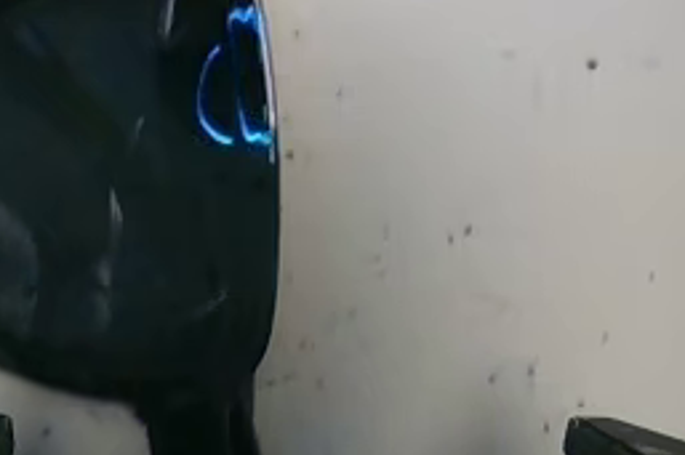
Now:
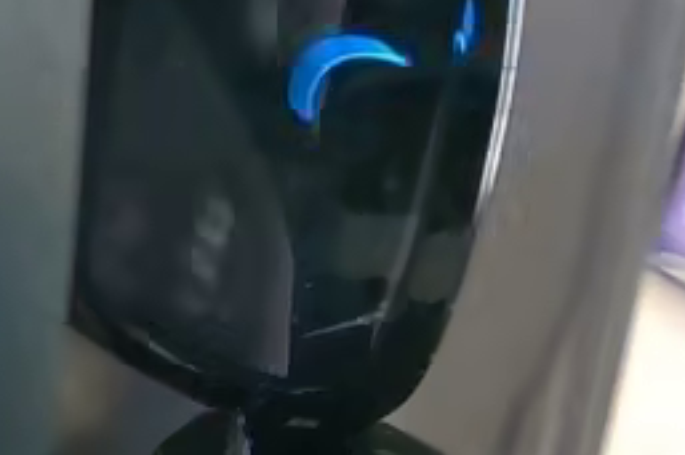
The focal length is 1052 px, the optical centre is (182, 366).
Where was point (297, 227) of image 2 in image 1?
moved
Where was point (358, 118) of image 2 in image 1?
moved
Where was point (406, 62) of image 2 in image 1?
moved
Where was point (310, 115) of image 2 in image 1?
moved
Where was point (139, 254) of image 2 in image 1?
moved
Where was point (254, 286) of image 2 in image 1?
moved
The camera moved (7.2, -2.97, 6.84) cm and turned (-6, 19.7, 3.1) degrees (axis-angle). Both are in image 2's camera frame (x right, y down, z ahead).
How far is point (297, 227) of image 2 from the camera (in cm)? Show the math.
In image 1: it moved, so can't triangulate
Estimated depth: about 11.0 cm
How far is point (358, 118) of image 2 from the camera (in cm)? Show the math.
In image 1: it moved, so can't triangulate
Estimated depth: about 10.7 cm
